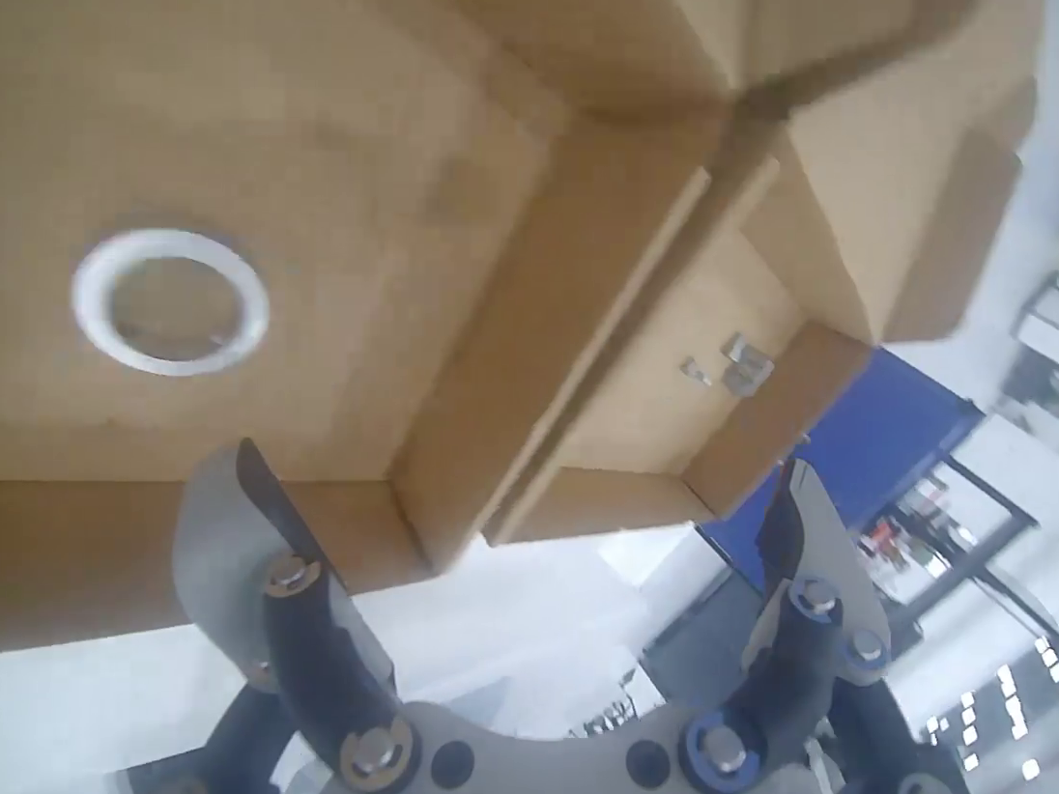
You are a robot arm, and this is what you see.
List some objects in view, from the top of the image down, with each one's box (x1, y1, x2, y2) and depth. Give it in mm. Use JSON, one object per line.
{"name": "white ring", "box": [72, 229, 269, 377], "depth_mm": 120}
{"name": "small metal part", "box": [722, 332, 774, 397], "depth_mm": 393}
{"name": "small metal part", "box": [265, 553, 321, 598], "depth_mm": 76}
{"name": "small metal part", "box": [339, 717, 415, 794], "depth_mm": 56}
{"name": "small metal part", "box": [430, 741, 475, 790], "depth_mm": 58}

